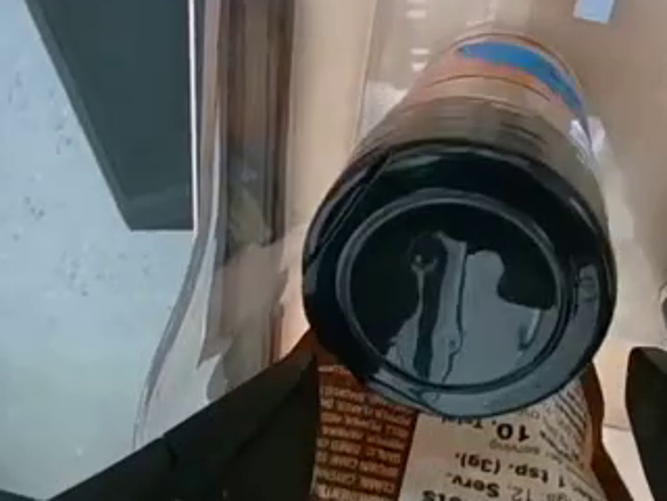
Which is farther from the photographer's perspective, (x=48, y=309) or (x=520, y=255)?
(x=48, y=309)

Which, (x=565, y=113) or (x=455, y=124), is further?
(x=565, y=113)

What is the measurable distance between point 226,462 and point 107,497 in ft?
0.038

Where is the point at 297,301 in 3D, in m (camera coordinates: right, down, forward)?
(-0.011, 0.016, 0.220)

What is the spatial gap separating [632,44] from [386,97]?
6.5cm

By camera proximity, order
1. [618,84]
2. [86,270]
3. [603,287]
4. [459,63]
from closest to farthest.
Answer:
[603,287] → [459,63] → [618,84] → [86,270]

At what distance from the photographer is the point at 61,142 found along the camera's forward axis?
3.992 ft

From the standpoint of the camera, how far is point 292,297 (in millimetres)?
220

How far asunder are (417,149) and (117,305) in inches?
53.61

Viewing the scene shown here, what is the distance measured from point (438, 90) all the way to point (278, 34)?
8.4 cm

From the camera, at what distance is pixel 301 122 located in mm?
193

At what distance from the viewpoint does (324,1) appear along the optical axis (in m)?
0.176

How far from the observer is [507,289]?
0.081 meters

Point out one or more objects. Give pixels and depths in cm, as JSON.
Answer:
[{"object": "black-capped jar", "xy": [463, 278], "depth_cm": 8.2}]

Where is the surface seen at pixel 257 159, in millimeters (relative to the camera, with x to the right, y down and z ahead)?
(-22, -26, 201)

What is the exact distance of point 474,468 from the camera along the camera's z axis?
104mm

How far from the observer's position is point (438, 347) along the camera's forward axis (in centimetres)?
8.6

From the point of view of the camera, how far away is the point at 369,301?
87 mm
